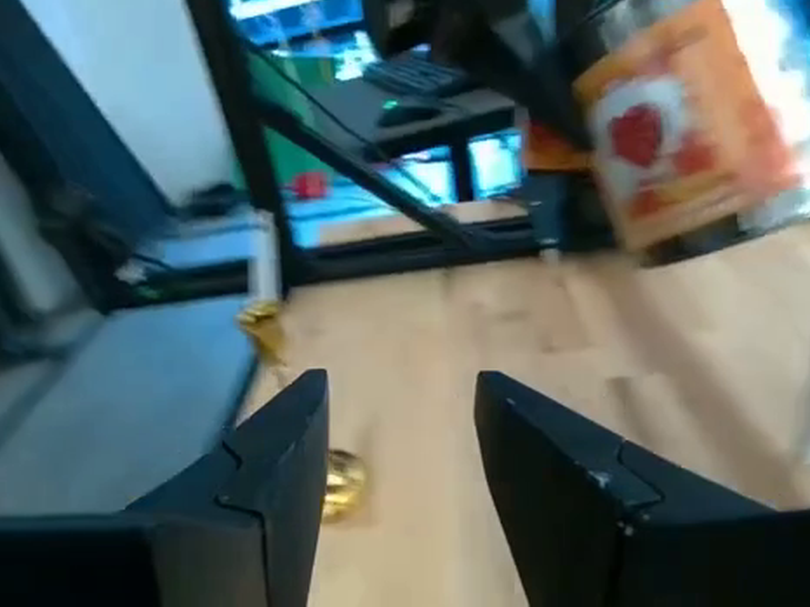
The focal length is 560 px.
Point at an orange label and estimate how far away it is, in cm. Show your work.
Location: (692, 160)
Edge pixels: (632, 38), (717, 220)
Size in pixels = sqrt((717 - 632)**2 + (220 - 38)**2) = 201 px
Actual size ~ 6.6 cm
Distance = focal length * actual size / size in pixels = 560 * 6.6 / 201 = 18.4 cm
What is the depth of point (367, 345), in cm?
57.7
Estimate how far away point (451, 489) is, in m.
0.402
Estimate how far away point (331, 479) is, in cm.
42.3
